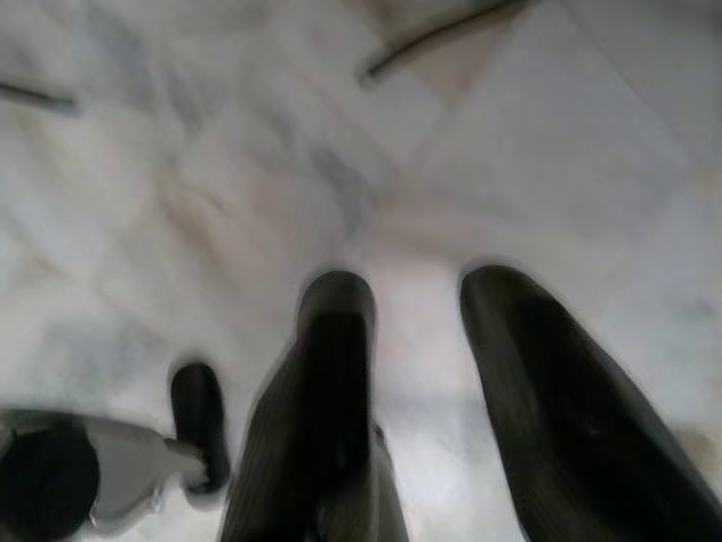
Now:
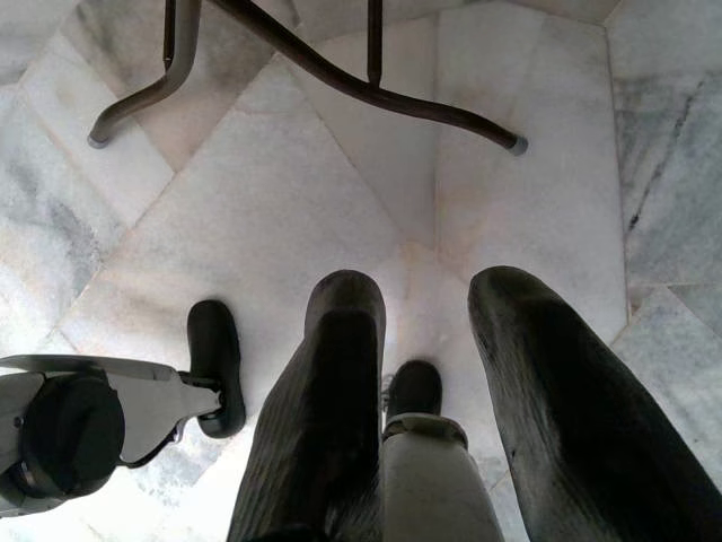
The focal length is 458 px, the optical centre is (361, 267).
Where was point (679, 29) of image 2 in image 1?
out of view
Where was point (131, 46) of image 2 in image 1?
out of view
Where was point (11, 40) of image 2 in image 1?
out of view
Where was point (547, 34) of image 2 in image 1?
out of view
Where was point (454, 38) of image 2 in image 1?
out of view
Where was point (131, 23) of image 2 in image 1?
out of view
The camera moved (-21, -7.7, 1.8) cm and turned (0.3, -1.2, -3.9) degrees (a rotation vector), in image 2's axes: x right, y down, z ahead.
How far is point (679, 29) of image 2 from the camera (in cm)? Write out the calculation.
In image 1: out of view, so can't triangulate
Depth ≈ 64.5 cm
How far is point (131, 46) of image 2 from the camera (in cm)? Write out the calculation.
In image 1: out of view, so can't triangulate
Depth ≈ 70.6 cm
